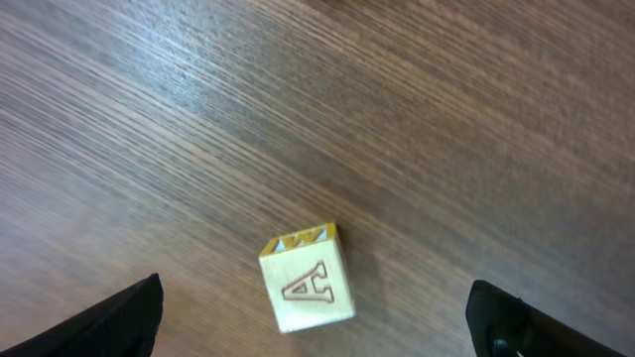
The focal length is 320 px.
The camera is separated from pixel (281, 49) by 14 centimeters.
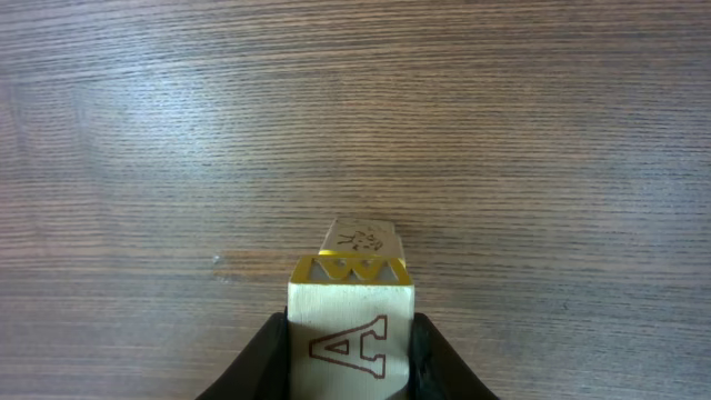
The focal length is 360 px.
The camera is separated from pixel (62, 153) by 19 centimeters.
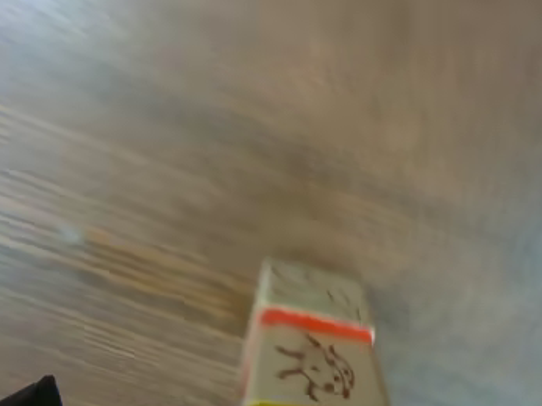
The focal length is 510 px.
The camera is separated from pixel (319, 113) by 14 centimeters.
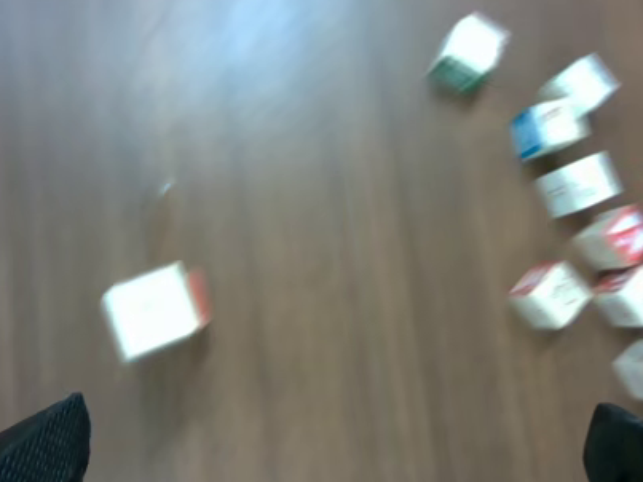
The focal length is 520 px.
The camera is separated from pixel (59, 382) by 29 centimeters.
